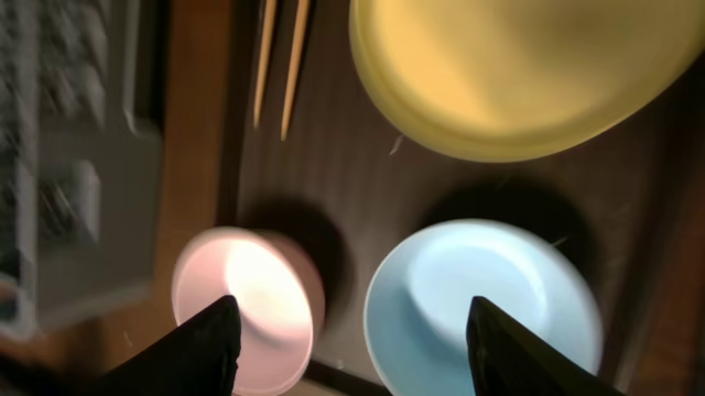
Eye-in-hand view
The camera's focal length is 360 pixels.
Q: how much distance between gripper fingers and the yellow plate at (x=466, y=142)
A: about 17.0 centimetres
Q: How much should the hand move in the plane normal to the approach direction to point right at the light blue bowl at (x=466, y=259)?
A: right: 7.6 centimetres; down: 6.4 centimetres
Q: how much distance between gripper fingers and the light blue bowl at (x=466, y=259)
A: about 16.0 centimetres
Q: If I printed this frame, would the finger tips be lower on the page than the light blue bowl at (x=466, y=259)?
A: yes
